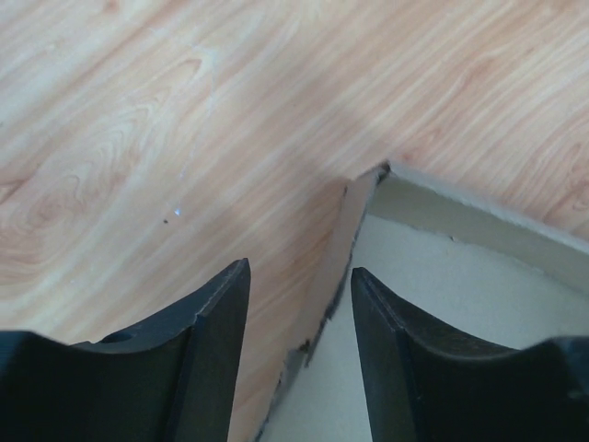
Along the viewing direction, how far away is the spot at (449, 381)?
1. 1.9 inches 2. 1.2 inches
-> 1
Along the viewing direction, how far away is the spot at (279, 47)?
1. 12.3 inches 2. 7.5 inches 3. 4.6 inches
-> 2
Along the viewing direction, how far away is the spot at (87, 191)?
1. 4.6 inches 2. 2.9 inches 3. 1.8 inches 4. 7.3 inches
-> 4
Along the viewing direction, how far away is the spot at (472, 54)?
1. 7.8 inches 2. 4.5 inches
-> 1
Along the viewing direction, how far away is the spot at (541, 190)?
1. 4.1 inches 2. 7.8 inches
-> 2
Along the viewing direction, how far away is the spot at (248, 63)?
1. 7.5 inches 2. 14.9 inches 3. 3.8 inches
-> 1
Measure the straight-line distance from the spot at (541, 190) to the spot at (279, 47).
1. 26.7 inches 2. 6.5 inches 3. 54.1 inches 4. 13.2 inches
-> 2
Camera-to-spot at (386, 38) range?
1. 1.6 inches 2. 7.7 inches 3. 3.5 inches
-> 2
